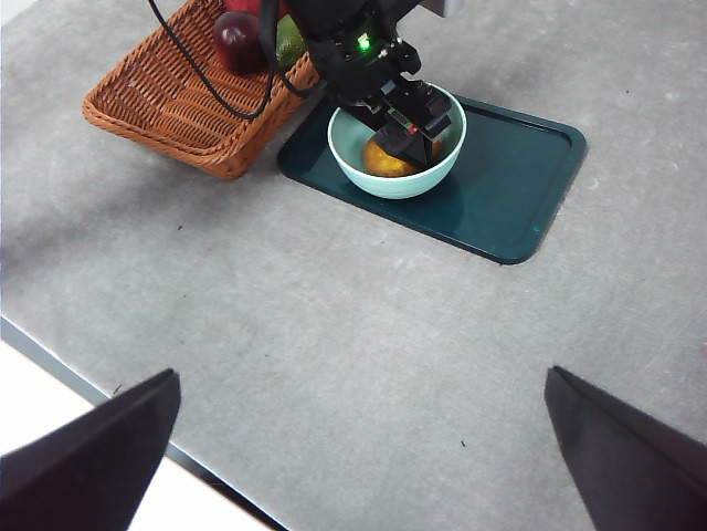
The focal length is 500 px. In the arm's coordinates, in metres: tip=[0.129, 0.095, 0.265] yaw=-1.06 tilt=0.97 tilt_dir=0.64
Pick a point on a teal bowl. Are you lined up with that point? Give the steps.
Teal bowl: pixel (347, 135)
Going straight down, the gripper lands at: (429, 520)
Error right in the picture ≈ -0.049 m
Error up in the picture ≈ 0.309 m
Picture right, in the arm's axes = (cos(yaw), sin(yaw)) = (cos(-1.06), sin(-1.06)) = (0.489, -0.872)
Picture up, in the arm's axes = (-sin(yaw), cos(yaw)) = (0.872, 0.489)
Move = error right × picture right + error up × picture up = -0.049 × (0.489, -0.872) + 0.309 × (0.872, 0.489) = (0.245, 0.194) m
Goal = tip + move = (0.129, 0.095) + (0.245, 0.194) = (0.374, 0.289) m
Distance to move = √(0.245² + 0.194²) = 0.313 m
Lined up (within 0.02 m)? 0.313 ≥ 0.02, so no
